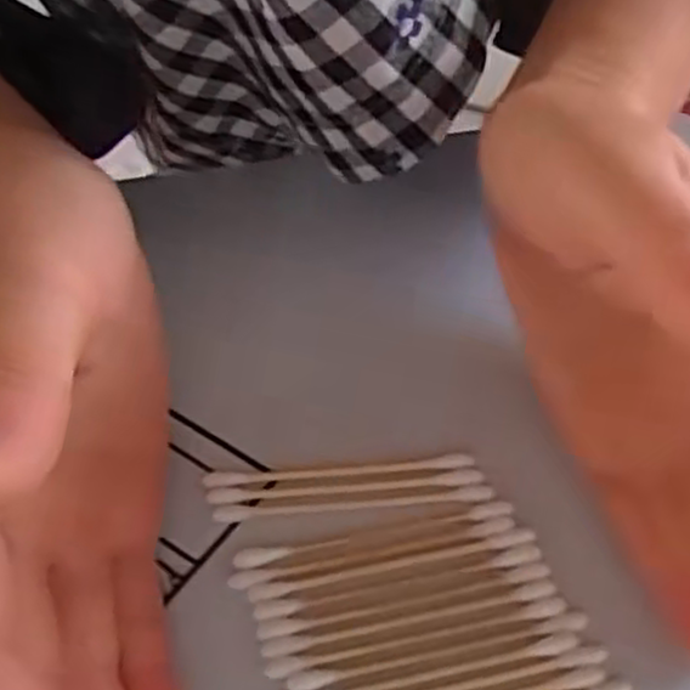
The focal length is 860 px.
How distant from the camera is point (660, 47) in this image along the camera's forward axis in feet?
0.726

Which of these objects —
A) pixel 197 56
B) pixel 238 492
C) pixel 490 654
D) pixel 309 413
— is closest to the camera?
pixel 490 654

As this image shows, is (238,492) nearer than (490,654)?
No

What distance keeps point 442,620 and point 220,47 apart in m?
0.164

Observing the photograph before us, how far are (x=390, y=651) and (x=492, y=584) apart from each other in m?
0.029

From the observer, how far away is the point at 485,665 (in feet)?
0.632

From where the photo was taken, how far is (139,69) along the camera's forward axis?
0.907ft

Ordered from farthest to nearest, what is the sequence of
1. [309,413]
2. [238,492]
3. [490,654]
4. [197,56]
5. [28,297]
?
[309,413], [197,56], [238,492], [490,654], [28,297]

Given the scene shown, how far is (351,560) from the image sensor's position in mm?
211

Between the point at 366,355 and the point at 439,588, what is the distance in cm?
10.7

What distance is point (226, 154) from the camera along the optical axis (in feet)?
0.979

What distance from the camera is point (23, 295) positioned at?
0.162 m

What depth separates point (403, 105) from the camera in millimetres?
232

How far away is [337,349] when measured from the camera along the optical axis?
295 millimetres

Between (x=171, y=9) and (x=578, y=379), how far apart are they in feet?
0.450

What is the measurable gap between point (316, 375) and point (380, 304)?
3.2 centimetres

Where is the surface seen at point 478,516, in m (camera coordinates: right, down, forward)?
(0.034, 0.044, 0.214)

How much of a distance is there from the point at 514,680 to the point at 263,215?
0.567 feet

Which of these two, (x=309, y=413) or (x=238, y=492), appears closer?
(x=238, y=492)

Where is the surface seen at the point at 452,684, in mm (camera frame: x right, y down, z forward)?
(25, 78, 191)

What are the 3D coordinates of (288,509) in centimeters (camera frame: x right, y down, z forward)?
(-1.4, 4.4, 22.4)

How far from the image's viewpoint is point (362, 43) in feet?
0.701
